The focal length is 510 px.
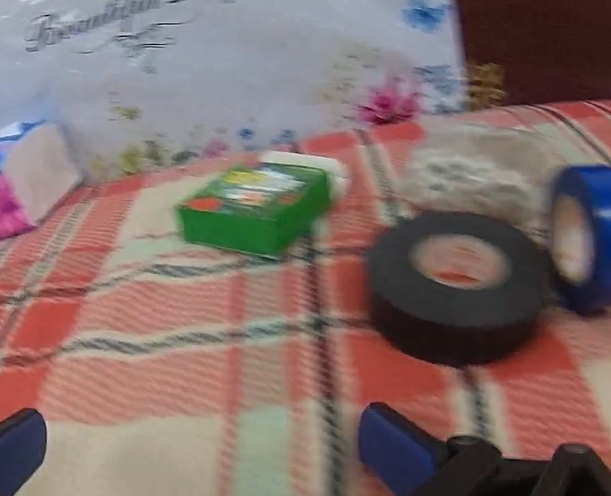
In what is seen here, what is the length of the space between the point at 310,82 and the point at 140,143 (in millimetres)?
142

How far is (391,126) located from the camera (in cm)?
36.5

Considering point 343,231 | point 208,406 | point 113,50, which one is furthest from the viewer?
point 113,50

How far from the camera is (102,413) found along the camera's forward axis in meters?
0.17

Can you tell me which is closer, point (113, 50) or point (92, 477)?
point (92, 477)

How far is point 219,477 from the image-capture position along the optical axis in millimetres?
139

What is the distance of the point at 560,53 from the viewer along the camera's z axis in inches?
14.69

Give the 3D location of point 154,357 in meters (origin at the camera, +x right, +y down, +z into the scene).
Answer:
(-0.058, 0.042, 0.188)

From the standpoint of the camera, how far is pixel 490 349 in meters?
0.16

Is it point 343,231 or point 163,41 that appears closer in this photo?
point 343,231

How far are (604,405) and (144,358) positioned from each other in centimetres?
17.0

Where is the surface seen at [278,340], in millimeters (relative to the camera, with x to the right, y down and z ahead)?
(-10, 34, 189)

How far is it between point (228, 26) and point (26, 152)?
0.17 meters

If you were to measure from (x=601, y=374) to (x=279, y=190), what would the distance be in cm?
16.7

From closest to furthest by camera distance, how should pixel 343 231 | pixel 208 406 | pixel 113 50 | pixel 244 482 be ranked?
pixel 244 482, pixel 208 406, pixel 343 231, pixel 113 50

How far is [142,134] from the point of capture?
1.258 feet

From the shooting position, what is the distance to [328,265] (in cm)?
22.7

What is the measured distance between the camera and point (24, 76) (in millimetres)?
345

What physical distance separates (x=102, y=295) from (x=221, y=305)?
2.50 inches

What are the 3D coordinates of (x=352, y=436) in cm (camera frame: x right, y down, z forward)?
(1.6, 5.6, 14.7)

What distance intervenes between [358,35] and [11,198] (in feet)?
0.90

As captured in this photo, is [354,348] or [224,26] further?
[224,26]

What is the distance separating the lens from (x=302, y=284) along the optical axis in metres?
0.22
